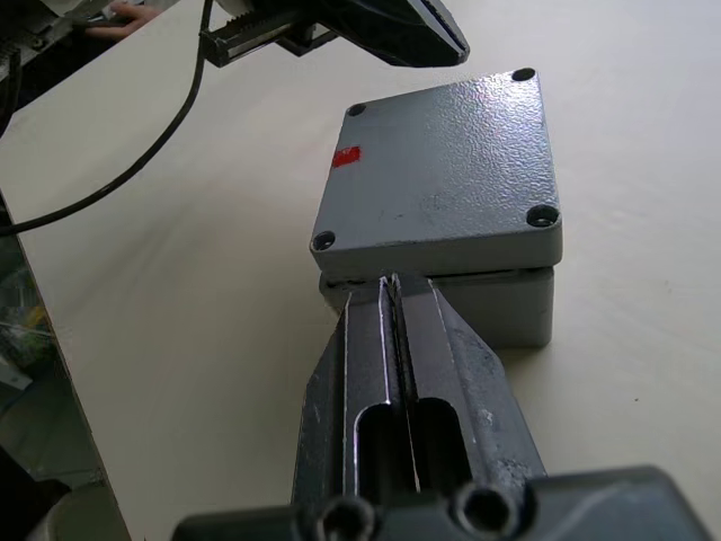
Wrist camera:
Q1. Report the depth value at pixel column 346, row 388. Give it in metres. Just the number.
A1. 0.067

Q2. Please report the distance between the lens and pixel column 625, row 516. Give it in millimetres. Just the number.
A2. 42

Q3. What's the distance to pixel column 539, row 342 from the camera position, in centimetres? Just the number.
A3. 14.8

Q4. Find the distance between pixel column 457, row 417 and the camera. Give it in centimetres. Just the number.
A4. 5.8

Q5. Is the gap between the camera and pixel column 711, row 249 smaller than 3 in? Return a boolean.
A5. false

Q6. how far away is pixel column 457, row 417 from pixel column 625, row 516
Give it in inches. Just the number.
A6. 0.8

